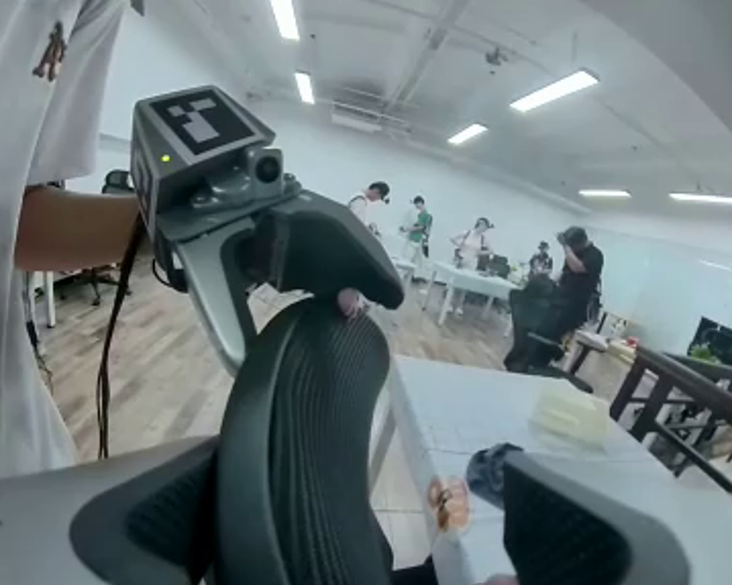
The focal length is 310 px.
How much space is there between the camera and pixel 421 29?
9.173 feet

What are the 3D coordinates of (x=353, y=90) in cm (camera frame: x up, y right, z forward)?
(354.3, -21.4, 487.5)

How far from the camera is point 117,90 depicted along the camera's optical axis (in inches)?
88.82

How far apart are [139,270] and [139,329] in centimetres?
151.7

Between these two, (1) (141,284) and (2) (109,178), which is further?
(1) (141,284)

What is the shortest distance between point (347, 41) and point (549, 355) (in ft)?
13.786

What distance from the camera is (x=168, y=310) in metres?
2.383

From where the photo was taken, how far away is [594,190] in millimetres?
4791

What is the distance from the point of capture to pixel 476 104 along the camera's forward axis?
4458 mm

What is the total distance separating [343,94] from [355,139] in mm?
832

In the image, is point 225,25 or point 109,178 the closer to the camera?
point 109,178

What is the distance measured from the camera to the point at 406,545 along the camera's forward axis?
3.381 ft

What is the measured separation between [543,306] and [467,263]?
2.284 metres

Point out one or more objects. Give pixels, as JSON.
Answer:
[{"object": "backrest", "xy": [304, 516]}]

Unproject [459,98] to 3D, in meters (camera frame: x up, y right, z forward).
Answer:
(3.127, 1.506, 4.410)

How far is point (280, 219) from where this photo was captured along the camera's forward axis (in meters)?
0.207

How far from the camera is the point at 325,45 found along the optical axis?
11.485ft

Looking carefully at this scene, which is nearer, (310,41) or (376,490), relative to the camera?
(376,490)
